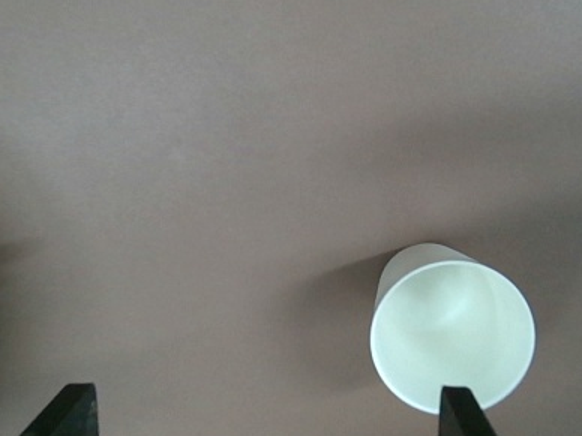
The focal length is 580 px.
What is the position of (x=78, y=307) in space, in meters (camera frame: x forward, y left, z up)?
(0.369, 0.133, -0.056)

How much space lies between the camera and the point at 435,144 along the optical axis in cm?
34.0

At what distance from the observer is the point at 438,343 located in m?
0.35

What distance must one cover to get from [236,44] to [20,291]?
0.672 feet

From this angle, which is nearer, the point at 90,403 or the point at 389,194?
the point at 90,403

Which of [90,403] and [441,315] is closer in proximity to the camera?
[90,403]

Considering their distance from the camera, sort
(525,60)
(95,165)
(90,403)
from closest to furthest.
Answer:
1. (90,403)
2. (525,60)
3. (95,165)

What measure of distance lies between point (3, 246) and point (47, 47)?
0.413 feet

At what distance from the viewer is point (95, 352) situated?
0.37 m

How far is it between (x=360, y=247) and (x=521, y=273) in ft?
0.32

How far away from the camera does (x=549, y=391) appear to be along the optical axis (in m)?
0.36

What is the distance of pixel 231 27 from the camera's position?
0.34m

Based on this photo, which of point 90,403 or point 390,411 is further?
point 390,411

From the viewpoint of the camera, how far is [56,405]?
0.14 metres

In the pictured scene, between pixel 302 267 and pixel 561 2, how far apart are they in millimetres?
216

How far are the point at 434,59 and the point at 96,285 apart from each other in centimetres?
24.6

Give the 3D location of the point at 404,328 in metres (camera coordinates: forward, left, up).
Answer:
(0.356, -0.069, -0.068)

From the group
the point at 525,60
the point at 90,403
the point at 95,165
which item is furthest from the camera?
the point at 95,165

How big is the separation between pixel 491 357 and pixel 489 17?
19.0 centimetres

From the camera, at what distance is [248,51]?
336 millimetres

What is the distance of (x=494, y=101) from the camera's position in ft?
1.09

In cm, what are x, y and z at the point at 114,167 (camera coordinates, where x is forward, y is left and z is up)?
(35.3, 10.6, 3.1)

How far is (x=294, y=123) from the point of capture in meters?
0.34
